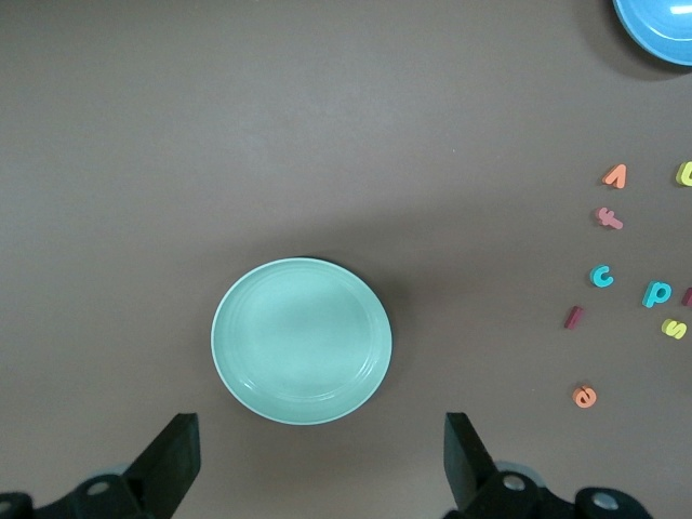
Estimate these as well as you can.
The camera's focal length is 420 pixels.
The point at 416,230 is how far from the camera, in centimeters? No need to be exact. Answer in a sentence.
In camera coordinates, the point at 416,230 has a depth of 46 centimeters.
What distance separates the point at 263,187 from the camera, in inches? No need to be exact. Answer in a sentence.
In this image, the depth of the point at 263,187 is roughly 17 inches.
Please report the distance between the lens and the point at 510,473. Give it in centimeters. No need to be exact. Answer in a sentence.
The distance between the lens and the point at 510,473 is 11 centimeters.
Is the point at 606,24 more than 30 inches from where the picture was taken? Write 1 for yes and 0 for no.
0
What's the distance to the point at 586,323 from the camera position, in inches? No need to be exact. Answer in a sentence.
Looking through the camera, the point at 586,323 is about 19 inches away.
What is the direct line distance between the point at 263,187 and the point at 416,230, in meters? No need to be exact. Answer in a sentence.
Measured in 3D, the distance from the point at 263,187 to the point at 416,230 is 0.17 meters.
